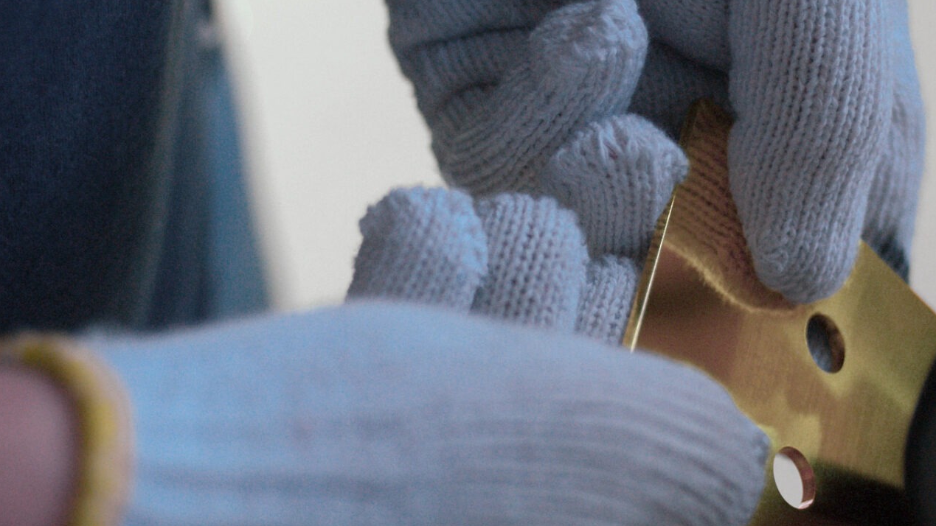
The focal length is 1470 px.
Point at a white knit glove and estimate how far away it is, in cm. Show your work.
Location: (419, 525)
Endpoints: (124, 525), (741, 525)
Size in the image = 741 - 124 = 617 px
Physical size ~ 15.1 cm
Depth = focal length * physical size / size in the image = 1470 * 15.1 / 617 = 36.0 cm
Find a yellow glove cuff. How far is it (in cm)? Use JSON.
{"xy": [83, 505], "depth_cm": 31.6}
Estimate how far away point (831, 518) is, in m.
0.518
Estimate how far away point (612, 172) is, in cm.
50.7
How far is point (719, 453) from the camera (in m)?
0.413
